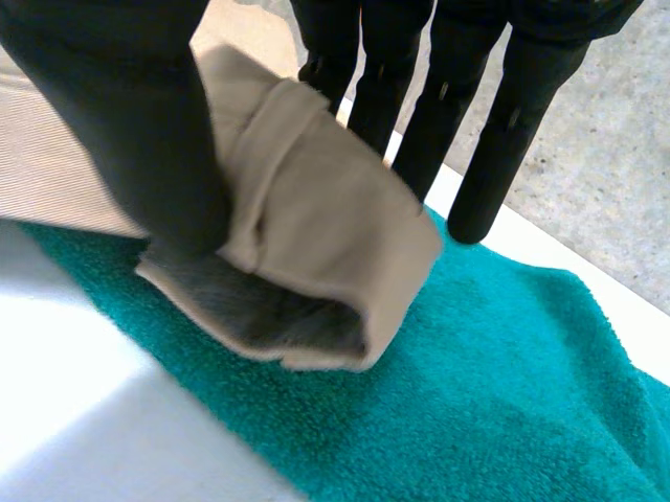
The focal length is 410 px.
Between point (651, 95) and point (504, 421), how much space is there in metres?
0.507

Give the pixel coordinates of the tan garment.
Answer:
(315, 209)

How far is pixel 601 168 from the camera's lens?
1.744 ft

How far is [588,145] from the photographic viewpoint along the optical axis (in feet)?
1.743

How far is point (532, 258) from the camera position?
0.453 m

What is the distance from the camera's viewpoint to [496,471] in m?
0.154

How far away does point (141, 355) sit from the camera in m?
0.146

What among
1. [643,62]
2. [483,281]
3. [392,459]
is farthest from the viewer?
[643,62]

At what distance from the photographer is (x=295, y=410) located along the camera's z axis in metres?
0.146

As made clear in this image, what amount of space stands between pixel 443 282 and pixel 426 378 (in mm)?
102

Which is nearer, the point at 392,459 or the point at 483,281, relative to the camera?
the point at 392,459

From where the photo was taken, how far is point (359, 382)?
16.9cm

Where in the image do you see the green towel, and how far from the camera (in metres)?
(503, 366), 0.230 metres

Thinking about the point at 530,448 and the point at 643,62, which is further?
the point at 643,62

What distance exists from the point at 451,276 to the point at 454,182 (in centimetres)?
28.0

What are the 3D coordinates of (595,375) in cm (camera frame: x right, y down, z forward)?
(16.8, 8.2, 26.0)

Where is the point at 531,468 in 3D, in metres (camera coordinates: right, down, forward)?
(0.079, 0.087, 0.160)

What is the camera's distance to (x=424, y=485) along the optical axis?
0.139 meters

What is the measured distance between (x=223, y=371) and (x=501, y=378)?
151 millimetres
